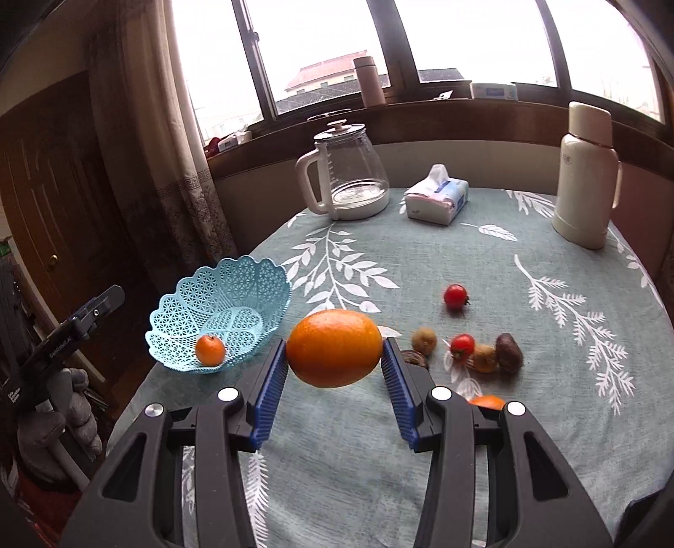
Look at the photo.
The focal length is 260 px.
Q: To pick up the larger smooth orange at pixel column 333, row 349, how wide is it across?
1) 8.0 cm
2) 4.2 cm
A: 2
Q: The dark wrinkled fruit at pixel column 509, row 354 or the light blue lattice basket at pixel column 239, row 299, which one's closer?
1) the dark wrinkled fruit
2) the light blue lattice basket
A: 1
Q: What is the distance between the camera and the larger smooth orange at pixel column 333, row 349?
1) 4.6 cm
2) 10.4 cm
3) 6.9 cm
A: 2
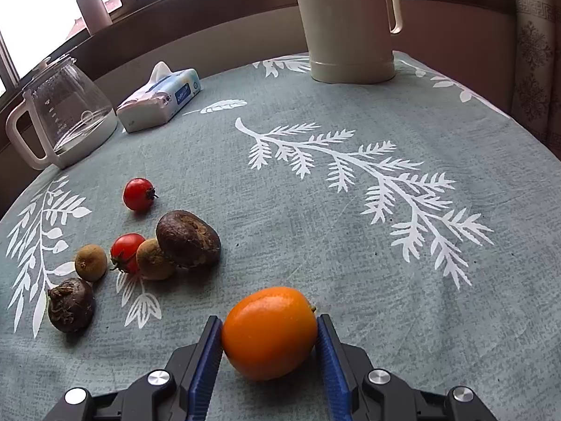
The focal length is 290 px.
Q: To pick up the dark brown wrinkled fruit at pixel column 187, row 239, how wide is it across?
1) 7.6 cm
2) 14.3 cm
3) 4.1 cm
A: 3
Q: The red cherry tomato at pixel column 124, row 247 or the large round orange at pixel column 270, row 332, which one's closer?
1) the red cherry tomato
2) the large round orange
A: 2
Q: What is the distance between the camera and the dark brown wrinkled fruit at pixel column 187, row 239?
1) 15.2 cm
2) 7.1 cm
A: 1
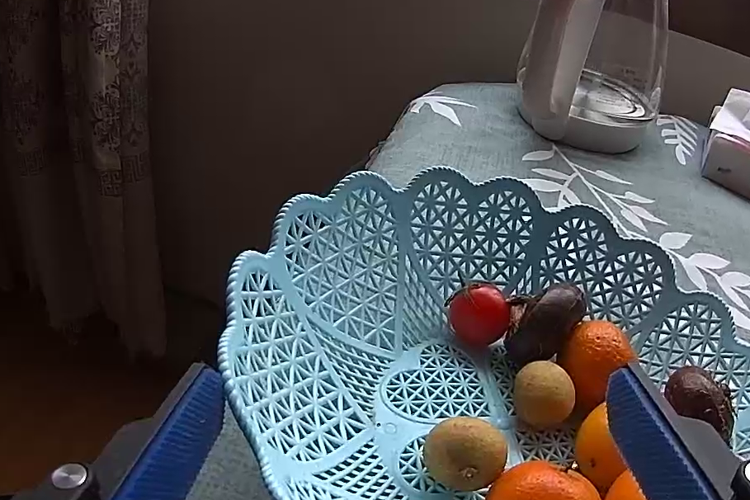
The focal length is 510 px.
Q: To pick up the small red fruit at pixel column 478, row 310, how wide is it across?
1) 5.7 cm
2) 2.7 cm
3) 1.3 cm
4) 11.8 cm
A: 2
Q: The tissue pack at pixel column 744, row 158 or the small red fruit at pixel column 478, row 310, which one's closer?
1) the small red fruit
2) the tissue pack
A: 1
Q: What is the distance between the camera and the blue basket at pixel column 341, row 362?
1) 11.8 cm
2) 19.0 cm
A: 2
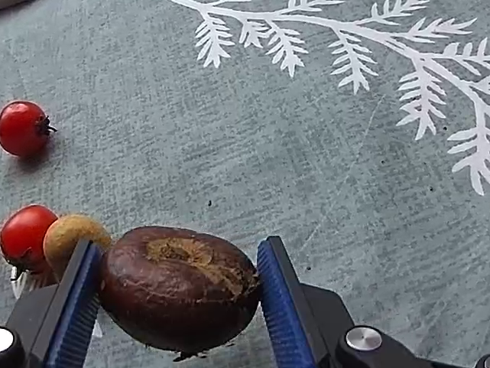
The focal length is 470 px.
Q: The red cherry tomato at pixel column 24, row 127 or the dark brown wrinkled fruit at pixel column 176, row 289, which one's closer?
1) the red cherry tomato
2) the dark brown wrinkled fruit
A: 2
